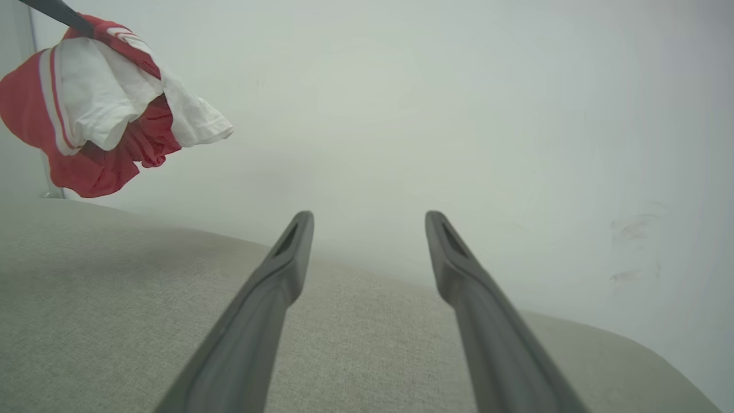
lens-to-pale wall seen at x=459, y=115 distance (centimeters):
49.7
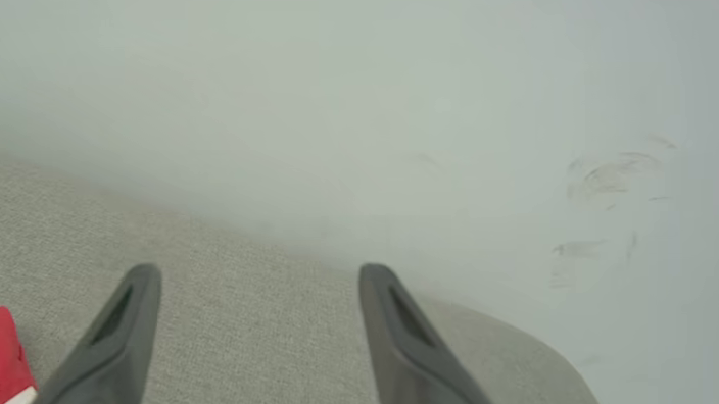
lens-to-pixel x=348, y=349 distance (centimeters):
36.9
